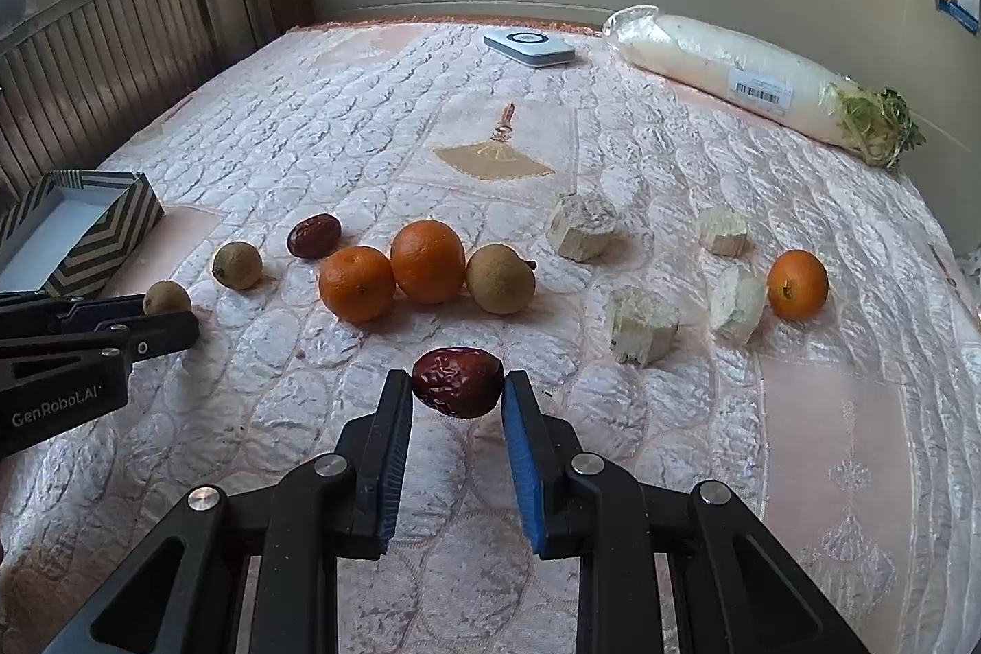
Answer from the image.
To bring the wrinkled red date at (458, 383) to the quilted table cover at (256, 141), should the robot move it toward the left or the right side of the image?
left
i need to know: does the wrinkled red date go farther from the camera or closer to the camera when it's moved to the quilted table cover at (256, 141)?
farther
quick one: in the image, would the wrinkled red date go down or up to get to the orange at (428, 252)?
up
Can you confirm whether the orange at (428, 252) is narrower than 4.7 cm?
yes
